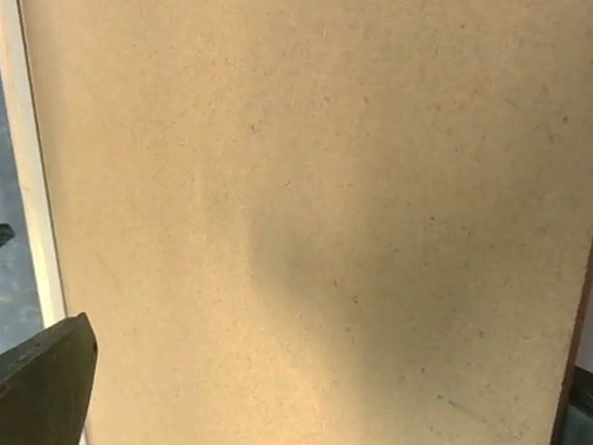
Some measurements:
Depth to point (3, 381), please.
approx. 9.9 cm

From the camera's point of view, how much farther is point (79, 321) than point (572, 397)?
approx. 4.5 cm

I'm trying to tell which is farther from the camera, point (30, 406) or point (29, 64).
point (29, 64)

